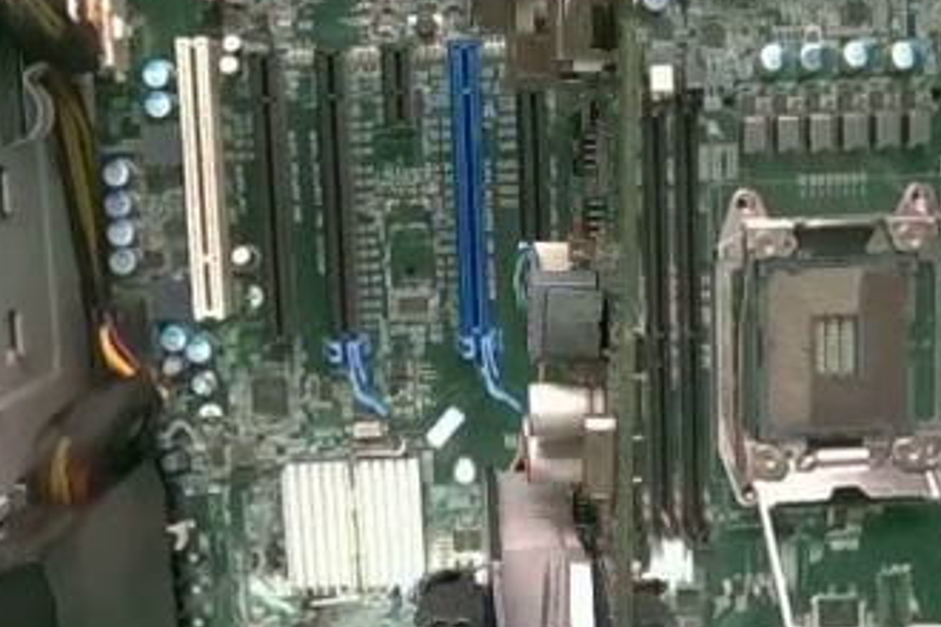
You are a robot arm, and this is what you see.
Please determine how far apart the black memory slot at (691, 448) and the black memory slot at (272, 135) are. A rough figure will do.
16 cm
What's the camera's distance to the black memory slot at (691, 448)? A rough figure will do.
36 cm
